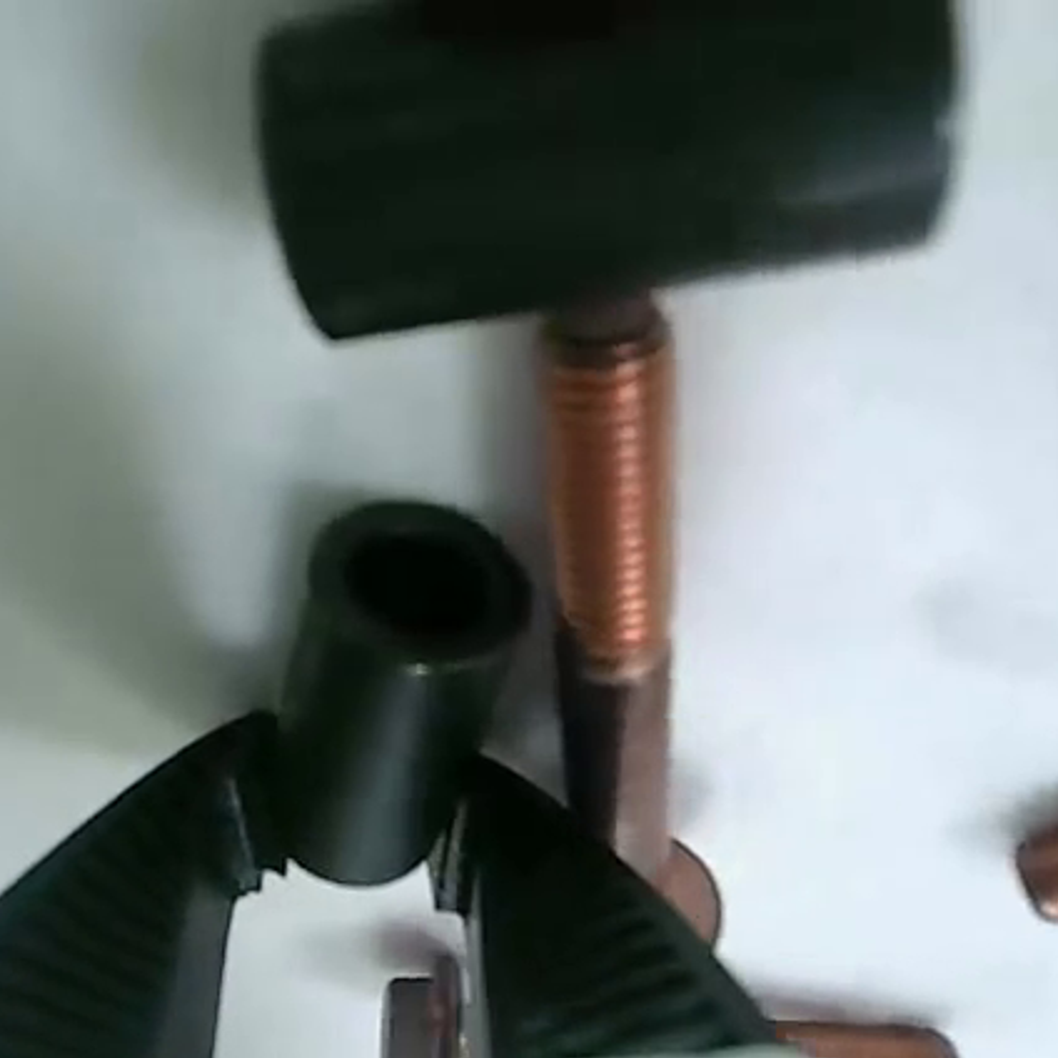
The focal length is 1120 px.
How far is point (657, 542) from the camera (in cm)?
9.1
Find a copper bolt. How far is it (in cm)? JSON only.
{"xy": [607, 497], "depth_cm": 8.8}
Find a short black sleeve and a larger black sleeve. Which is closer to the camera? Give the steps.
Short black sleeve: pixel (393, 689), depth ≈ 9.7 cm
Larger black sleeve: pixel (602, 153), depth ≈ 6.6 cm
Compare the depths: 6.6 < 9.7
Closer to the camera: larger black sleeve
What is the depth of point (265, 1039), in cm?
17.9
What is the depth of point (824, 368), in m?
0.085
